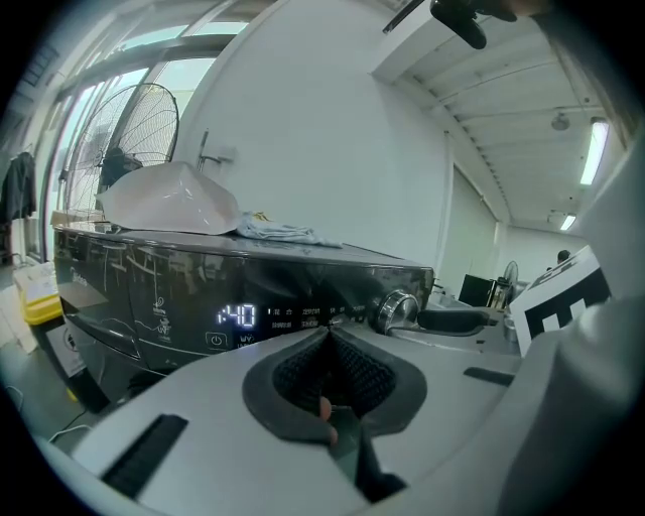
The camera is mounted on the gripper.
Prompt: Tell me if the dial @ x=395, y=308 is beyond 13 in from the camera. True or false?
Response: False.

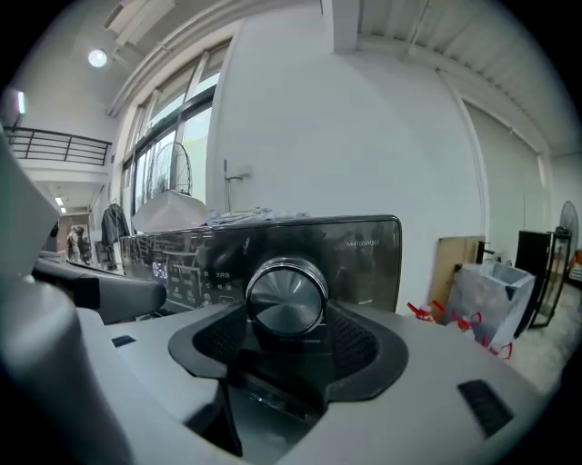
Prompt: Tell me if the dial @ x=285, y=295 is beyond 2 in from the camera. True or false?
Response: True.

